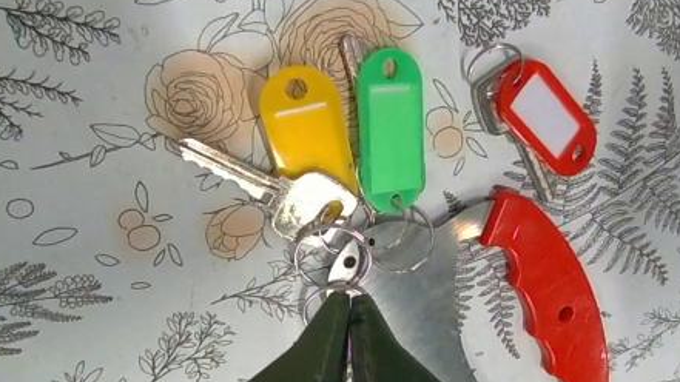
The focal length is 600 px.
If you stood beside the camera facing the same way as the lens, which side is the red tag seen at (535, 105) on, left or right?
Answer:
right
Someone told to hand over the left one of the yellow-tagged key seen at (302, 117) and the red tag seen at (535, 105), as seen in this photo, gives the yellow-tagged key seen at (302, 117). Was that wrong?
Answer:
no
